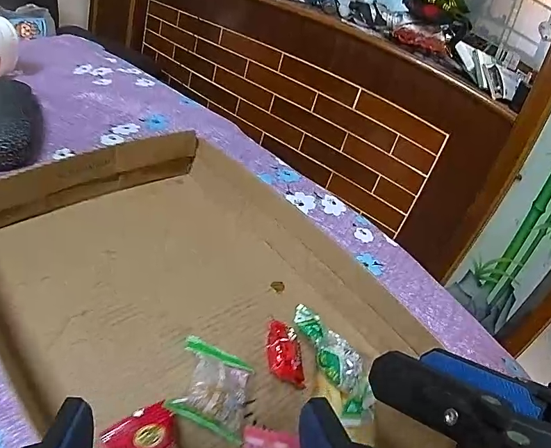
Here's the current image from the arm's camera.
So how far away from us is pixel x=149, y=219 in this picture? About 301 mm.
Could you figure out which of pixel x=5, y=51 and pixel x=30, y=185 is farther away? Pixel x=5, y=51.
is pixel x=22, y=420 more distant from the lens than pixel x=33, y=234 No.
Give the 3D distance separating pixel x=33, y=234 and pixel x=30, y=185. About 34 mm.
So how far away from us is pixel x=516, y=334 in this picture? About 894 mm.
